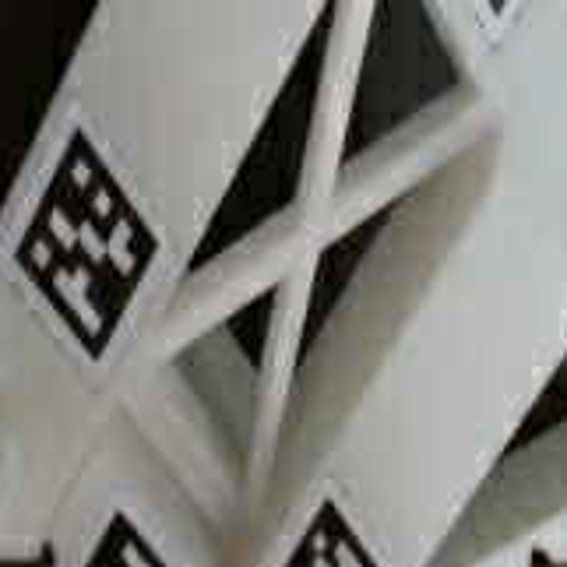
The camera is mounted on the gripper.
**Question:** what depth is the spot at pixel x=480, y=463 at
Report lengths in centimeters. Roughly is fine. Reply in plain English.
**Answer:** In camera coordinates, the spot at pixel x=480, y=463 has a depth of 13 centimeters.

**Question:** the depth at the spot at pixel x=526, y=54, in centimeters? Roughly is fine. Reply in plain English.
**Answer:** Measured from the camera, the spot at pixel x=526, y=54 is 12 centimeters away.

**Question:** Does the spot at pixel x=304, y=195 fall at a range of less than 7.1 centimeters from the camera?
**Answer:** No.

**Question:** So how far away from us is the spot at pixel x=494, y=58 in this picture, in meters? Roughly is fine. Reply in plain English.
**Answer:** From the viewpoint of this photo, the spot at pixel x=494, y=58 is 0.11 meters away.

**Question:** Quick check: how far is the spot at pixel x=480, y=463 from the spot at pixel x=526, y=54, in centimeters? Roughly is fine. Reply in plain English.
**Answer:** In the real scene, the spot at pixel x=480, y=463 and the spot at pixel x=526, y=54 are separated by 5 centimeters, point to point.

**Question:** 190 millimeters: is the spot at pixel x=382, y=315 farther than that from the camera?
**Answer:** No.

